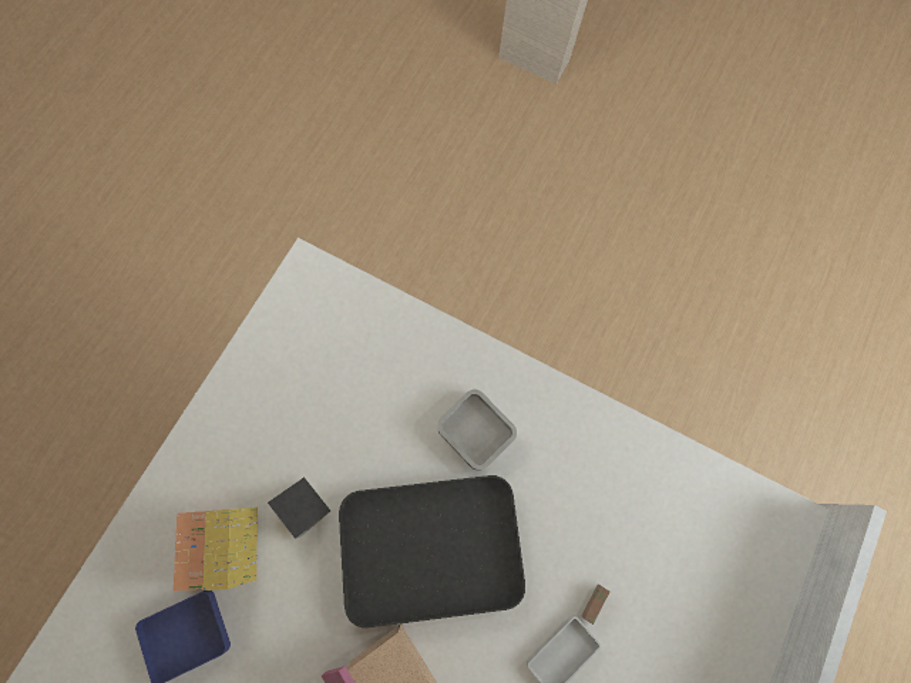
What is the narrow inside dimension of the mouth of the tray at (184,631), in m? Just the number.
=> 0.10
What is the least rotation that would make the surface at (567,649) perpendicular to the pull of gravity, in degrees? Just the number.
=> 0
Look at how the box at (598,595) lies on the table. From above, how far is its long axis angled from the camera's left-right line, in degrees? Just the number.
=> 58
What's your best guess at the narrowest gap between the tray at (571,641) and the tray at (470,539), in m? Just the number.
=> 0.08
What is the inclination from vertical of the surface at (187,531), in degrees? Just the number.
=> 90
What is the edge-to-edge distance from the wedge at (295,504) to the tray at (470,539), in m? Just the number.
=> 0.02
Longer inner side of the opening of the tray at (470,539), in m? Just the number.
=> 0.29
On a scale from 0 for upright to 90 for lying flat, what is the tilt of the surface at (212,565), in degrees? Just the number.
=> 78
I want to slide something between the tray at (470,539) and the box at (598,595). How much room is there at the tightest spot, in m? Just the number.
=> 0.11
